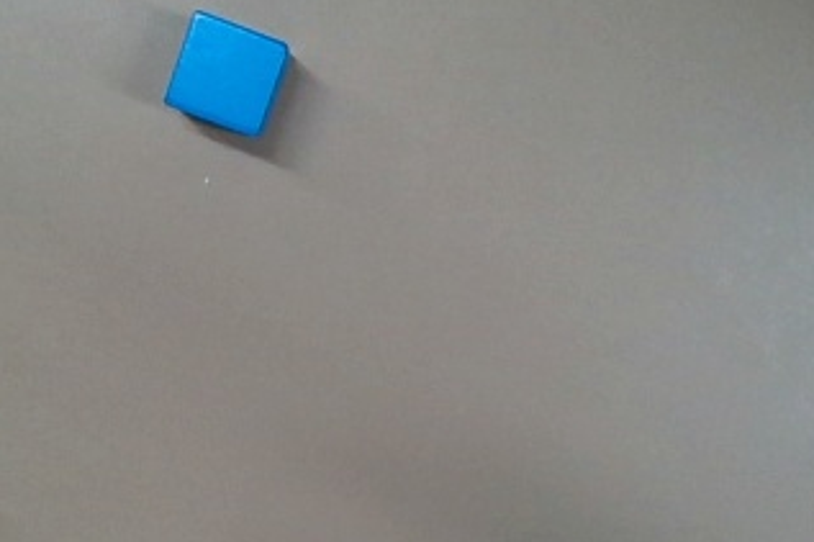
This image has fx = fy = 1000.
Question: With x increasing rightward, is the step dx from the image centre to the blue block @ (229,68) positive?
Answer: No

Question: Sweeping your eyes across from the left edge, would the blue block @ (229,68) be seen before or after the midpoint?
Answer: Before

